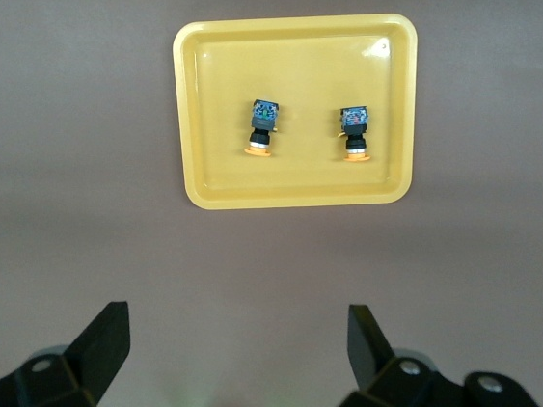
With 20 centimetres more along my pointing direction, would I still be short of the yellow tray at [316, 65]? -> Yes
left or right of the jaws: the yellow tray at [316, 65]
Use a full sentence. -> Relative to my fingers, the yellow tray at [316, 65] is on my right.
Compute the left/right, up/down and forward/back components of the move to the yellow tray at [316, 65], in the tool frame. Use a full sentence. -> It's 8.7 centimetres to the right, 17.7 centimetres up and 39.7 centimetres forward in the gripper's frame.
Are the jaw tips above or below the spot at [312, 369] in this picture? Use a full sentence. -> The jaw tips appear above the spot at [312, 369] in the picture.
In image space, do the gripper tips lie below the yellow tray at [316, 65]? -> Yes.
